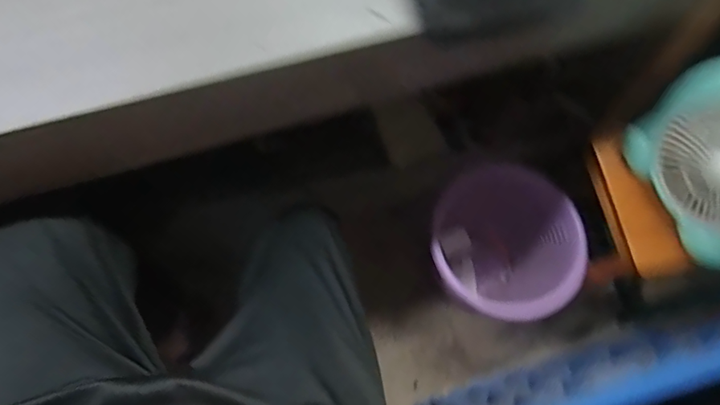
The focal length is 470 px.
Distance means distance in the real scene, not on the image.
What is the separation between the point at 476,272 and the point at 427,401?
11.92 inches

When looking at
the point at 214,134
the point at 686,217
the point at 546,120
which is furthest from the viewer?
the point at 546,120

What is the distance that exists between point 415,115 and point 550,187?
32.2 cm

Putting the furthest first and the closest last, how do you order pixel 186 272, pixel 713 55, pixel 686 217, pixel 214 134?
pixel 186 272 > pixel 686 217 > pixel 713 55 > pixel 214 134

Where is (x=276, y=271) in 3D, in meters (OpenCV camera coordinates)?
(-0.093, 0.076, 0.521)

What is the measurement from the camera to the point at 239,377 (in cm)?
44.3

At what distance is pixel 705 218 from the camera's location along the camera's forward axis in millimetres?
646

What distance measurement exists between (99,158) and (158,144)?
0.055 metres

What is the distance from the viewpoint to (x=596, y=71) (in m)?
0.778

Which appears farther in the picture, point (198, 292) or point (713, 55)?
point (198, 292)

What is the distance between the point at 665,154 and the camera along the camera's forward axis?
0.668 metres

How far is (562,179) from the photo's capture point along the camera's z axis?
96.3 cm

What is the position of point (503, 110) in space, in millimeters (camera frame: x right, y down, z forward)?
(268, -172, 881)

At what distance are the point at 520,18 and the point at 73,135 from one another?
42.8 centimetres

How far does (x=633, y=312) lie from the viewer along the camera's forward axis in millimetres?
1046

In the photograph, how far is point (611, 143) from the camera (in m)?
0.744

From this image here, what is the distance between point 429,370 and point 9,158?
2.825 ft

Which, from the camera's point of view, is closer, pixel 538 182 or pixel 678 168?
pixel 678 168

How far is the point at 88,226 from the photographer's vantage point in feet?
1.552

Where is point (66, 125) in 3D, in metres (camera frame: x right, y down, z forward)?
(-0.241, -0.063, 0.388)

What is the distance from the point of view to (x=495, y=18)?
17.94 inches

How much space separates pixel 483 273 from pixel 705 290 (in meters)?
0.428

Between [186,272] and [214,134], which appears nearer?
[214,134]
